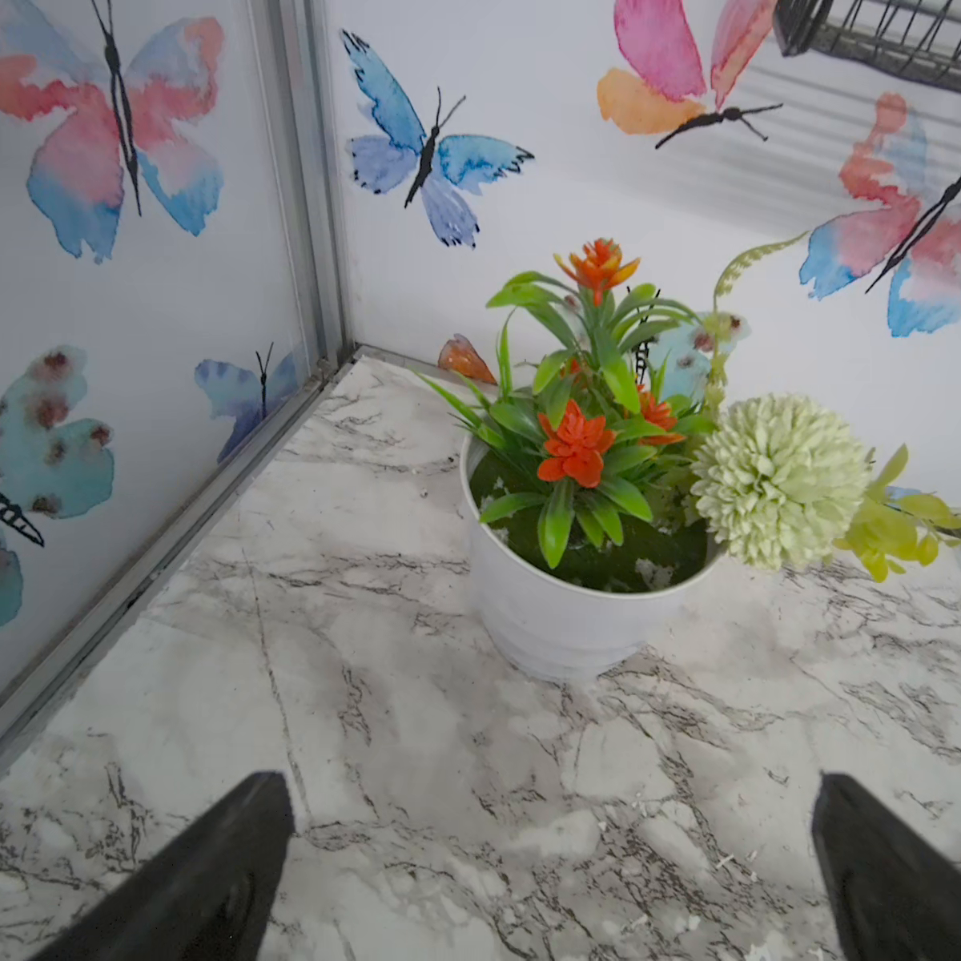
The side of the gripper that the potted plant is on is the right.
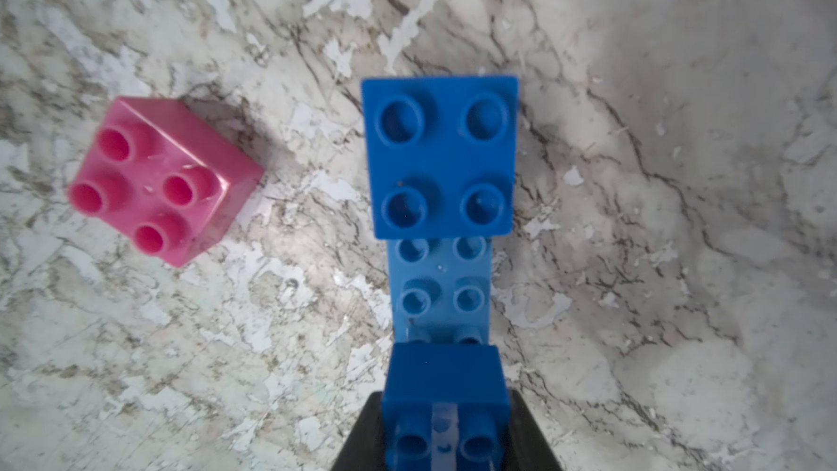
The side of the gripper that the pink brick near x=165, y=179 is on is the left.
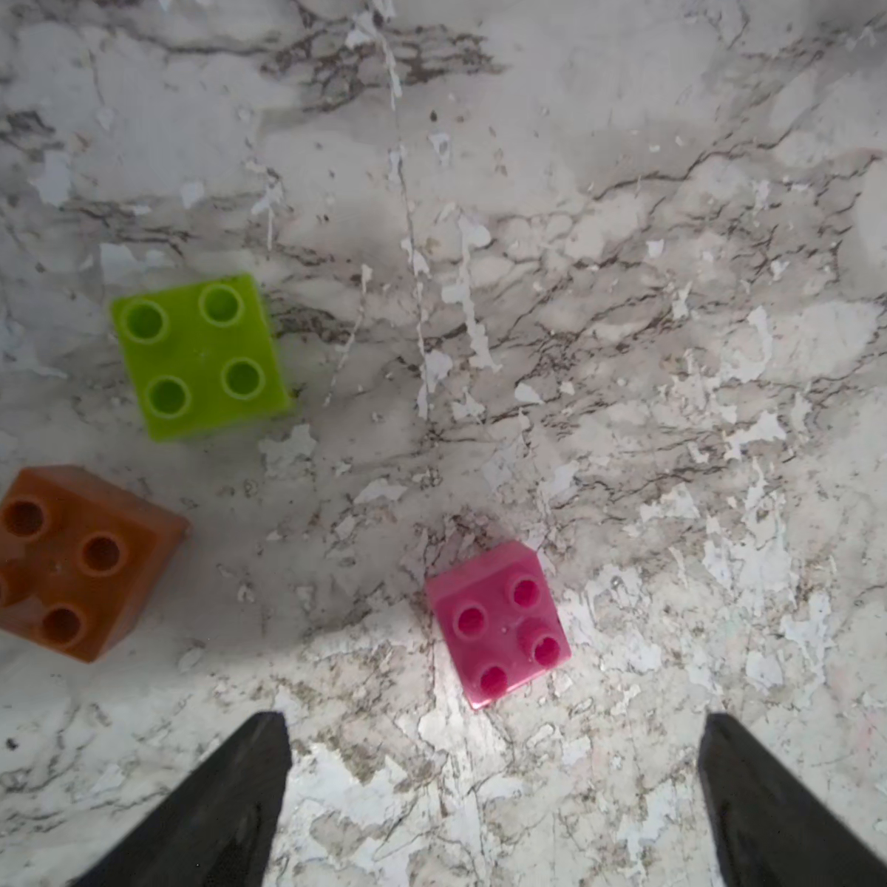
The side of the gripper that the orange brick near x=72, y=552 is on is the left.
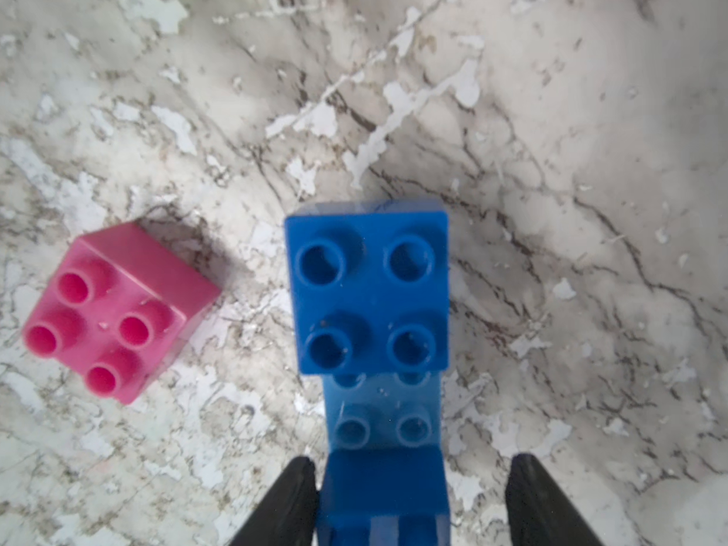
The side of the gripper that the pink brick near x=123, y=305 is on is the left.
